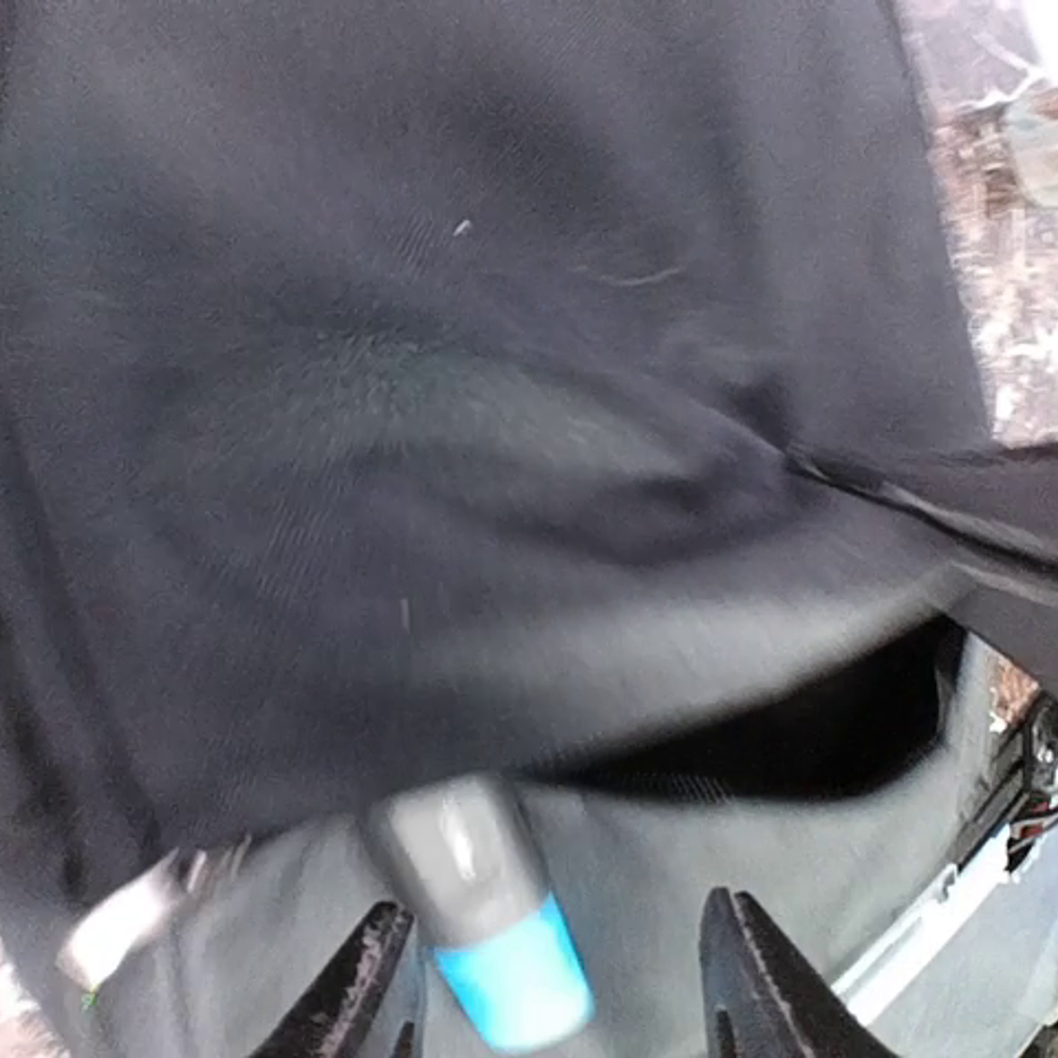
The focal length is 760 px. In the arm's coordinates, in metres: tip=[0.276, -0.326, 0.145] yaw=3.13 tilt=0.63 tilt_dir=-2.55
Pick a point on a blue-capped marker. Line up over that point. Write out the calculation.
Blue-capped marker: at (490, 937)
Where the gripper would land: (322, 696)
Offset right in the image ~ 0.006 m
Offset up in the image ~ -0.026 m
Image right, in the arm's axes = (cos(yaw), sin(yaw)) = (cos(3.13), sin(3.13)) = (-1.000, 0.012)
Image up, in the arm's axes = (-sin(yaw), cos(yaw)) = (-0.012, -1.000)
Move = offset right * image right + offset up * image up = 0.006 * (-1.000, 0.012) + (-0.026) * (-0.012, -1.000) = (-0.006, 0.026) m
Goal = tip + move = (0.276, -0.326) + (-0.006, 0.026) = (0.270, -0.300) m
Length of the move = sqrt((-0.006)**2 + 0.026**2) = 0.027 m
Lined up already (within 0.02 m)? 0.027 >= 0.02, so no
